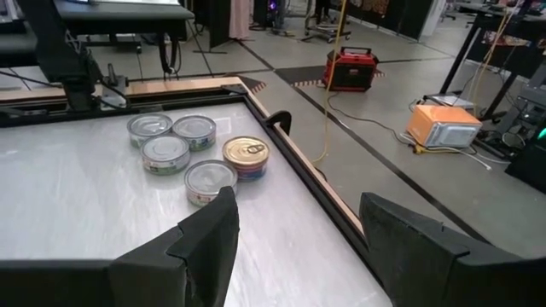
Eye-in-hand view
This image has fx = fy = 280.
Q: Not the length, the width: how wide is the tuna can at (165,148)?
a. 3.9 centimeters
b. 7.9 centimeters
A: b
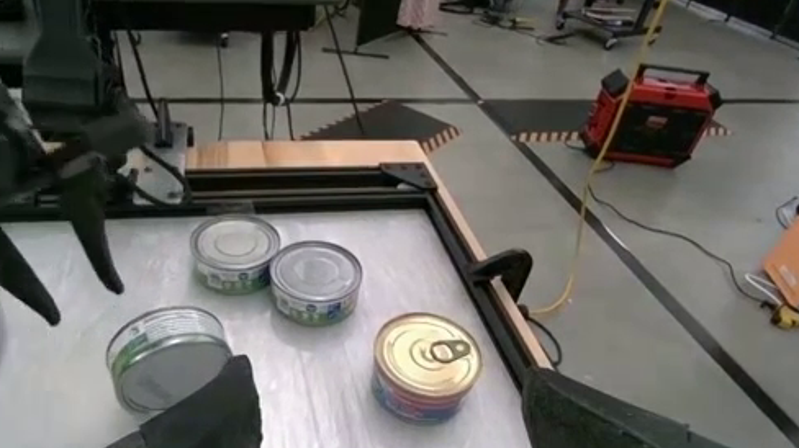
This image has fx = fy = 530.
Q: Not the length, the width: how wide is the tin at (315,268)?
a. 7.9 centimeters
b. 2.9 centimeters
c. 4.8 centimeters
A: a
